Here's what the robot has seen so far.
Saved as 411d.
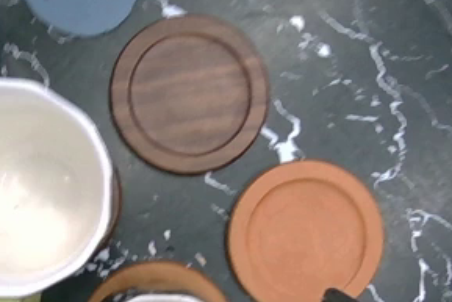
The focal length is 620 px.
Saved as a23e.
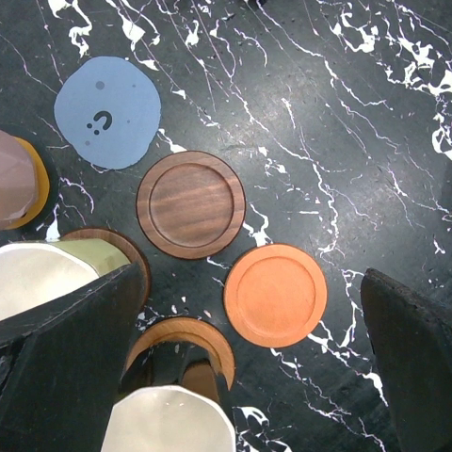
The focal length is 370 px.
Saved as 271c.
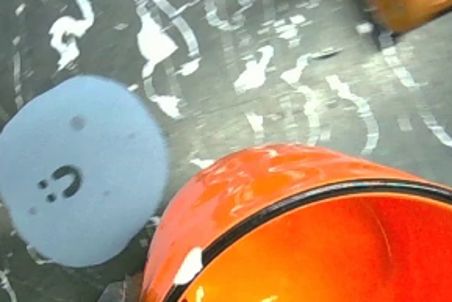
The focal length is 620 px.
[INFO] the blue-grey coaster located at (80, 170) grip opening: 8 cm
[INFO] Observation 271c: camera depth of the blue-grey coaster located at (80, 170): 29 cm
